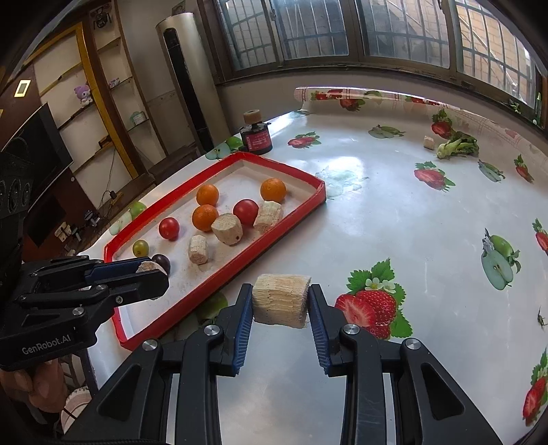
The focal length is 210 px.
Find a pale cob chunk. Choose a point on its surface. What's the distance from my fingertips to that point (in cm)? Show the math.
Where the fingertips would meet: at (281, 293), depth ≈ 12.9 cm
Pale cob chunk: at (278, 295), depth ≈ 11.0 cm
Forward = object depth − fingertip depth = 11.0 − 12.9 = -1.9 cm
Right of the fingertips ≈ -0.2 cm
Down from the fingertips ≈ -0.4 cm
Total distance = √(forward² + right² + down²) = √((-1.9)² + (-0.2)² + (-0.4)²) = 2.0 cm
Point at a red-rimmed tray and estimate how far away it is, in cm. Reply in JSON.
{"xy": [238, 175], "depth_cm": 36.1}
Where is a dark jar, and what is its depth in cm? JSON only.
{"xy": [256, 136], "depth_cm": 38.0}
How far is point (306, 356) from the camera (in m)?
0.15
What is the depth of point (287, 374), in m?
0.14
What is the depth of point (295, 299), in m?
0.11
